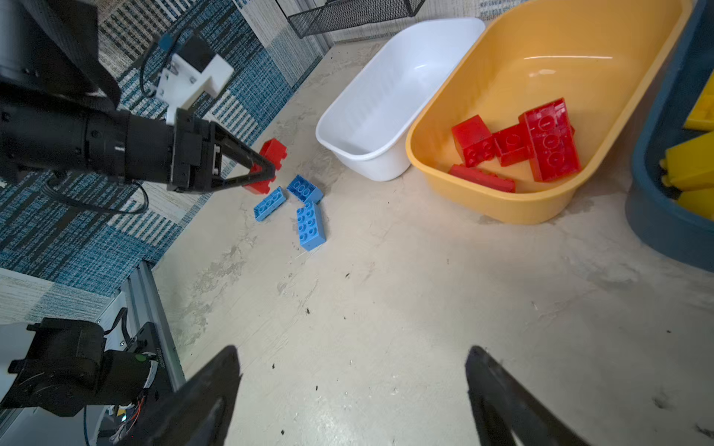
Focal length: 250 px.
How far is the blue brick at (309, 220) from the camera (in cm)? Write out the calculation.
Real size ≈ 6.6 cm
Endpoints: (306, 203), (314, 248)
Size in the image = sqrt((314 - 306)^2 + (248 - 203)^2) = 46 px
Depth = focal length * real size / size in the image = 250 * 6.6 / 46 = 35.9 cm
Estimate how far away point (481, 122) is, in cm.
27.8
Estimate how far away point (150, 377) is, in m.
0.364
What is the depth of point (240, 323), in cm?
35.7
